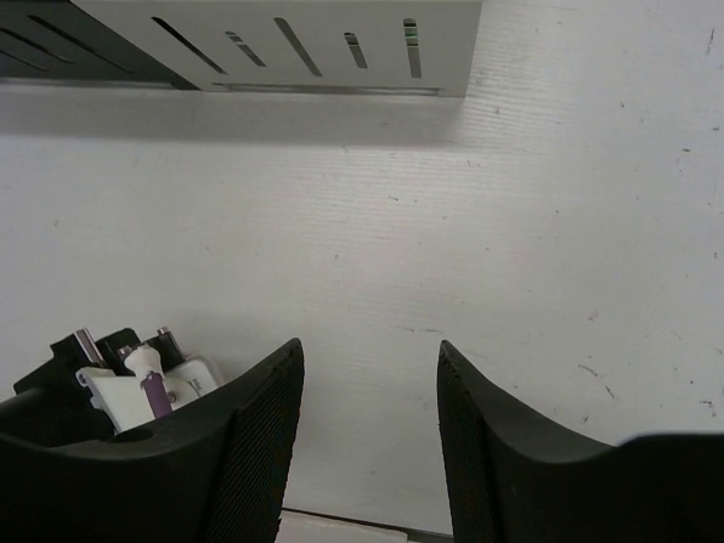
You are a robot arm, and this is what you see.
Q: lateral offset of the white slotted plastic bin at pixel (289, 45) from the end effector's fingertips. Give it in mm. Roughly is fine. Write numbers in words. Forty-eight millimetres to the left
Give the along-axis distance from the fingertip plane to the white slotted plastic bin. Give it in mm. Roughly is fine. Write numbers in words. One hundred eighty-four millimetres
